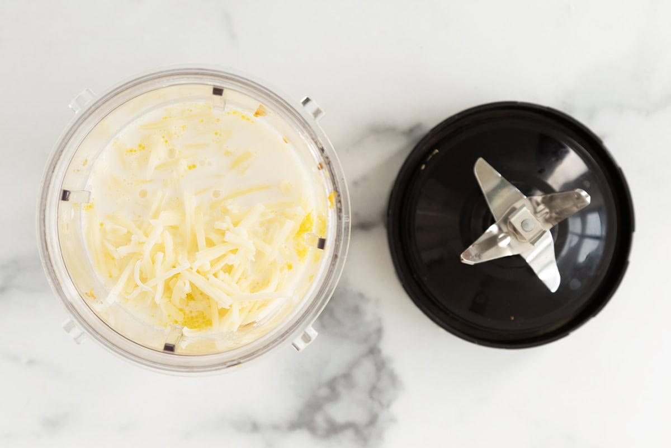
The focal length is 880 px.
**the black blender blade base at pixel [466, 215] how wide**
~86 mm.

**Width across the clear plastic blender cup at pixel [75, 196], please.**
~104 mm.

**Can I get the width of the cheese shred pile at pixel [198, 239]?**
~75 mm.

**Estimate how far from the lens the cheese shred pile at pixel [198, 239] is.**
~292 mm.

